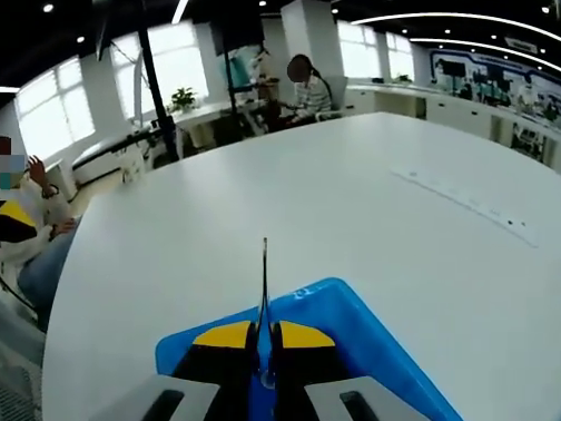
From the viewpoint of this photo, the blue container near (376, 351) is 4.2 inches away.
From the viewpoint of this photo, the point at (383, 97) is 103.7 inches away.
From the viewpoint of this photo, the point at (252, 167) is 19.0 inches away.
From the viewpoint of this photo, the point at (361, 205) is 12.2 inches away.
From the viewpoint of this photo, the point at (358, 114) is 115.5 inches away.
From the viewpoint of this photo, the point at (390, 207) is 11.7 inches away.
